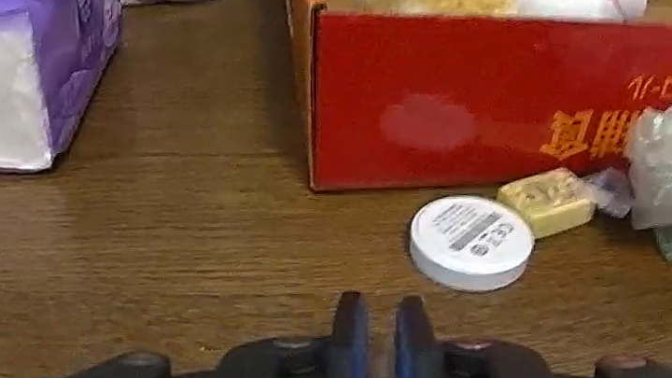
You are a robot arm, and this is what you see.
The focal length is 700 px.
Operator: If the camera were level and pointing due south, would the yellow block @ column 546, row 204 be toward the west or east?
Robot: west
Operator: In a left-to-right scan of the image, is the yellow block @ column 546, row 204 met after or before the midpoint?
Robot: after
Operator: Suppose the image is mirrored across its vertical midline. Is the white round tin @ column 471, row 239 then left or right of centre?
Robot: left
